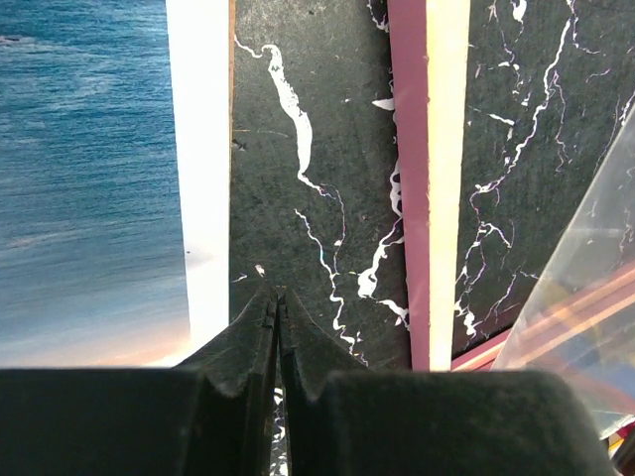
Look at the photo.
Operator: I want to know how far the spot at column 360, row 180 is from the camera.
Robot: Roughly 17.8 cm from the viewpoint.
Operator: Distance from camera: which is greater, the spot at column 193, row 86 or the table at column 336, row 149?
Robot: The table at column 336, row 149, I'd say.
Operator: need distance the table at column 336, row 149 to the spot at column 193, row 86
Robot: That's roughly 6.1 cm.
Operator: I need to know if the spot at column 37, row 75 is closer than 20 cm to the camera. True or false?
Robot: True.
